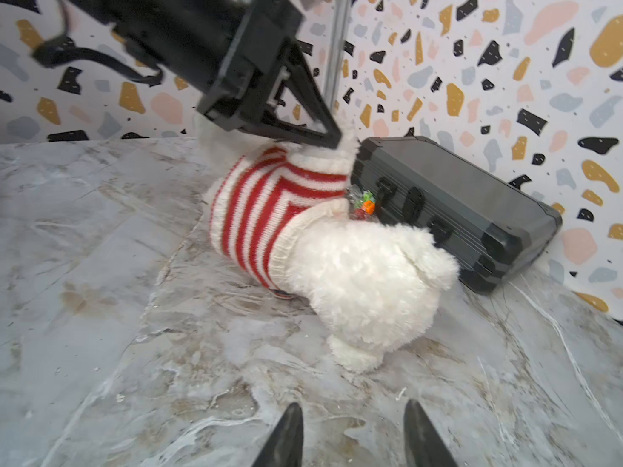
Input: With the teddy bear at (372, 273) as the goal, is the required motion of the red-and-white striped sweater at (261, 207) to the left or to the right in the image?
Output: Right
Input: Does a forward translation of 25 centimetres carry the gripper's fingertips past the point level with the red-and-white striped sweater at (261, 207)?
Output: Yes
